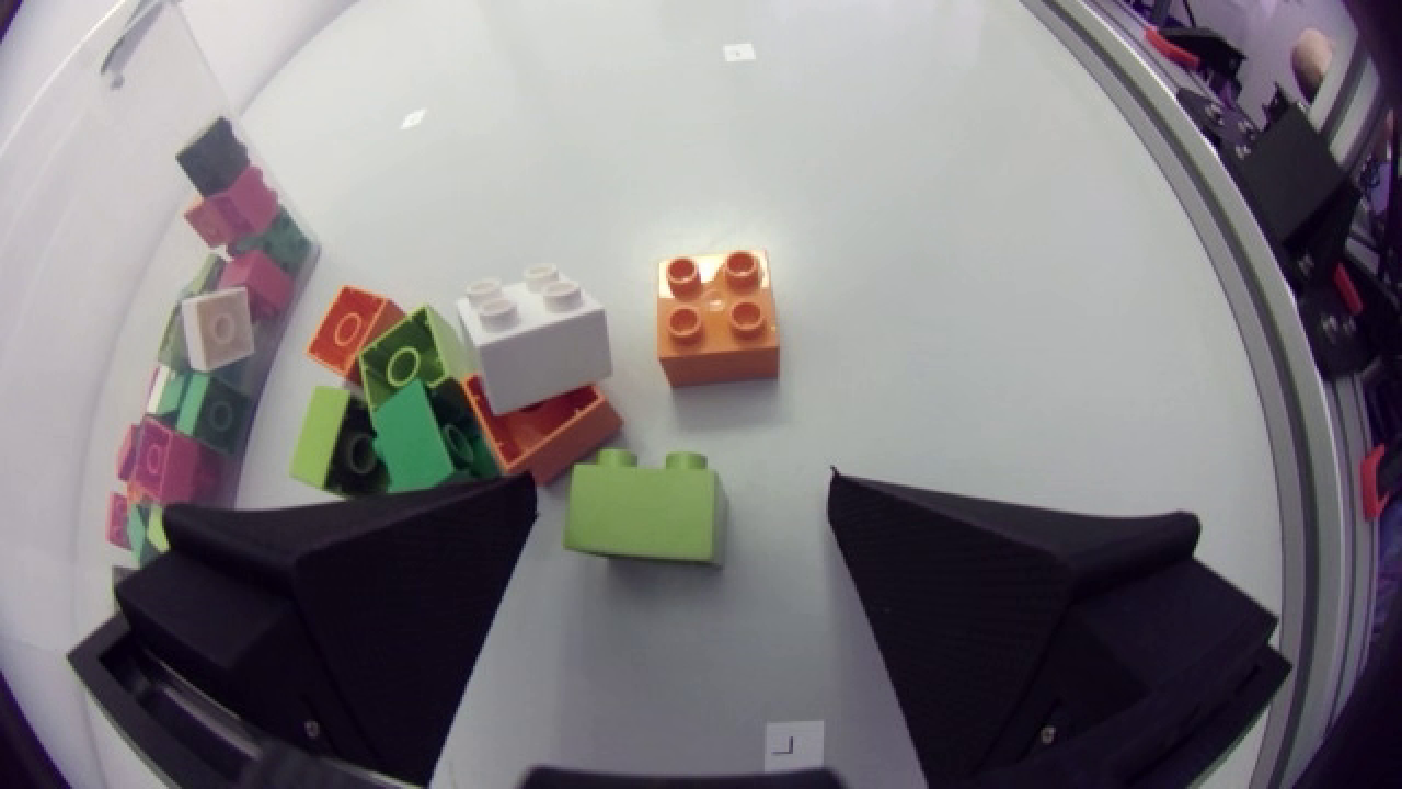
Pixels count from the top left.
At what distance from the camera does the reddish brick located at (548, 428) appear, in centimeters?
Approximately 12.6 cm.
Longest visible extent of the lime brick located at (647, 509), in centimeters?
Looks like 3.3 cm.
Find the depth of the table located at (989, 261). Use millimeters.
About 145 mm from the camera.
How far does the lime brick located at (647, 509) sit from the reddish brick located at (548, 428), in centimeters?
roughly 4.1 cm
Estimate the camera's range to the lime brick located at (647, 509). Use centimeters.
Somewhere near 9.8 cm.
